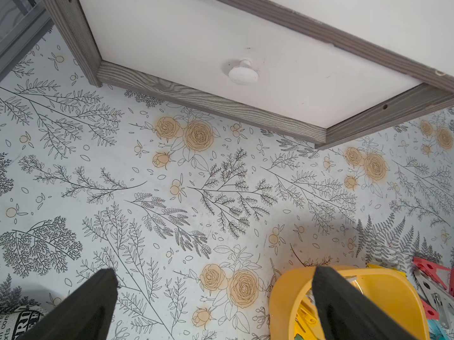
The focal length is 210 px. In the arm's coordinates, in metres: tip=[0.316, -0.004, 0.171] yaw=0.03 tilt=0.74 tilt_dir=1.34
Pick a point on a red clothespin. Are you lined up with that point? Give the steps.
Red clothespin: pixel (426, 267)
Where the gripper would land if it went straight down: (179, 236)
Error right in the picture ≈ 0.349 m
Error up in the picture ≈ -0.048 m
Picture right, in the arm's axes = (cos(yaw), sin(yaw)) = (cos(0.03), sin(0.03)) = (1.000, 0.030)
Picture up, in the arm's axes = (-sin(yaw), cos(yaw)) = (-0.030, 1.000)
Move = error right × picture right + error up × picture up = 0.349 × (1.000, 0.030) + (-0.048) × (-0.030, 1.000) = (0.350, -0.038) m
Target = tip + move = (0.316, -0.004) + (0.350, -0.038) = (0.666, -0.042) m
Length of the move = √(0.350² + (-0.038)²) = 0.352 m
Lined up (within 0.02 m)? 0.352 ≥ 0.02, so no
